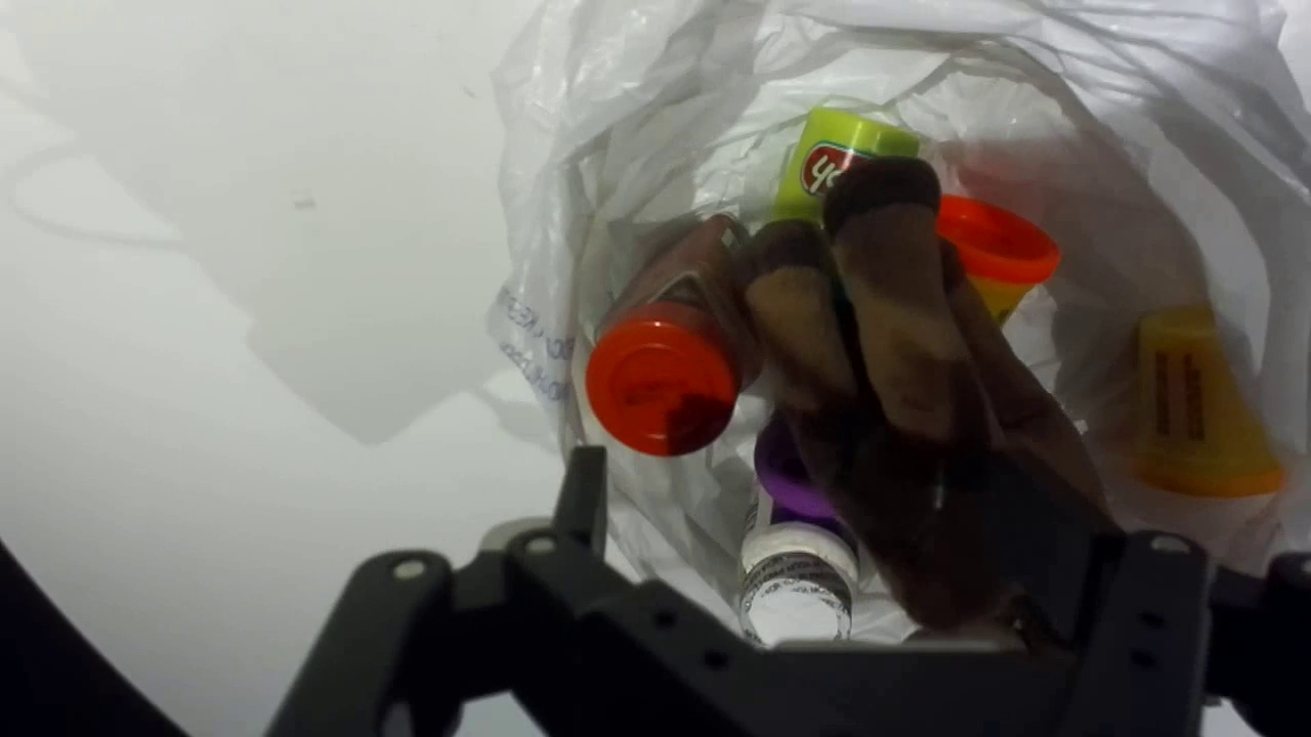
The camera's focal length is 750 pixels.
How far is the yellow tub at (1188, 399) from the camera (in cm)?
25.4
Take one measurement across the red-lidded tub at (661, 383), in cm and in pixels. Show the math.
Real span ≈ 6.3 cm
Opposite edges: (616, 438), (733, 277)
Apparent span = √((733 - 616)² + (438 - 277)²) = 199 px
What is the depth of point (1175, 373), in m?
0.252
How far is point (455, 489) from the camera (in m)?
0.393
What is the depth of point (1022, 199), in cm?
25.8
